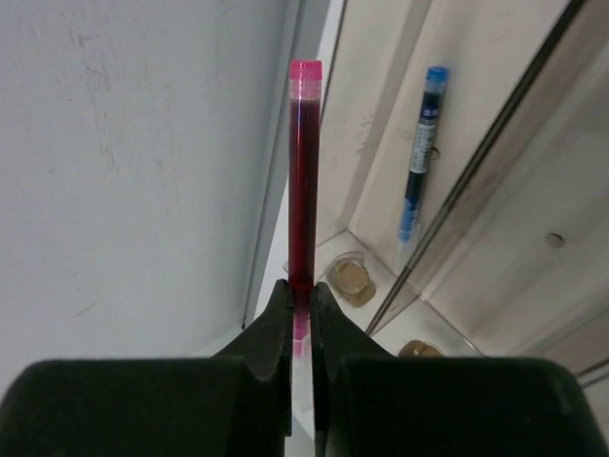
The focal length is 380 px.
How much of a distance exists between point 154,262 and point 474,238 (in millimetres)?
376

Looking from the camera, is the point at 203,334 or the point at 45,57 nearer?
the point at 45,57

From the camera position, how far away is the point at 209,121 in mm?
353

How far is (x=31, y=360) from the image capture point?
45.1 cm

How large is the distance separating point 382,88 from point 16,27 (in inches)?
8.12

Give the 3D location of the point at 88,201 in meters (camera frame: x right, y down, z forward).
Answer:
(-0.187, -0.024, 0.332)

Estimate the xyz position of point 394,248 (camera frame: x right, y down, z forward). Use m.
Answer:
(0.066, 0.015, 0.282)

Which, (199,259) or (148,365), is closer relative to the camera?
(148,365)

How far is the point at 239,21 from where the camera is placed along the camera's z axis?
0.965ft

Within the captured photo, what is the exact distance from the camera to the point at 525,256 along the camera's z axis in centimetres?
20.4

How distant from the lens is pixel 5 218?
29.2cm

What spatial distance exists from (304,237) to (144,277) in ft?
1.320

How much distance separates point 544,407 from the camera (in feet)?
0.102

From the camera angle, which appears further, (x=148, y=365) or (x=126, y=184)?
(x=126, y=184)

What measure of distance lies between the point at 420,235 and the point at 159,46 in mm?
224

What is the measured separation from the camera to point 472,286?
9.53 inches

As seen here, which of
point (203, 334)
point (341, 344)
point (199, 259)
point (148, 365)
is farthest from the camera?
point (203, 334)

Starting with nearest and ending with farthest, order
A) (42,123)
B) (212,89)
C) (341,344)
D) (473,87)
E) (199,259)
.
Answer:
(341,344)
(473,87)
(42,123)
(212,89)
(199,259)

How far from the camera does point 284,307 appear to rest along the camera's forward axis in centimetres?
11.3

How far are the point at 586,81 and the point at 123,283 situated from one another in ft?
1.525

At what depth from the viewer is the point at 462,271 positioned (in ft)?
0.796

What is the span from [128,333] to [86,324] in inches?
3.79

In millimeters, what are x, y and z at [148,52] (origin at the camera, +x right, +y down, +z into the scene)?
(-109, -124, 269)
